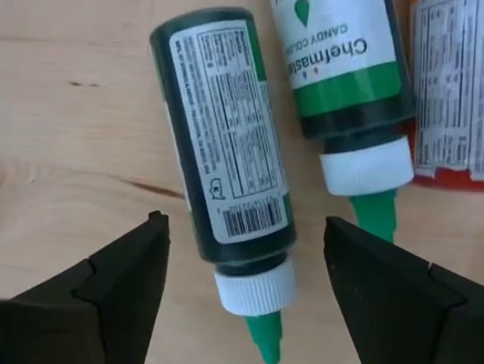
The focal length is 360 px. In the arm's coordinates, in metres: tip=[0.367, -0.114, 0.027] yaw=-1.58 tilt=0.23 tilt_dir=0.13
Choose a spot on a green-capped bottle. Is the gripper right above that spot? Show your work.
Green-capped bottle: pixel (225, 154)
Spot straight below the gripper: (244, 228)
Error right in the picture ≈ -0.006 m
Error up in the picture ≈ 0.023 m
Picture right, in the arm's axes = (cos(yaw), sin(yaw)) = (cos(-1.58), sin(-1.58)) = (-0.009, -1.000)
Picture up, in the arm's axes = (-sin(yaw), cos(yaw)) = (1.000, -0.009)
Move = error right * picture right + error up * picture up = -0.006 * (-0.009, -1.000) + 0.023 * (1.000, -0.009) = (0.023, 0.006) m
New position = tip + move = (0.367, -0.114) + (0.023, 0.006) = (0.390, -0.108) m
Length of the move = sqrt(0.023^2 + 0.006^2) = 0.024 m
Lined up (within 0.02 m)? 0.024 >= 0.02, so no
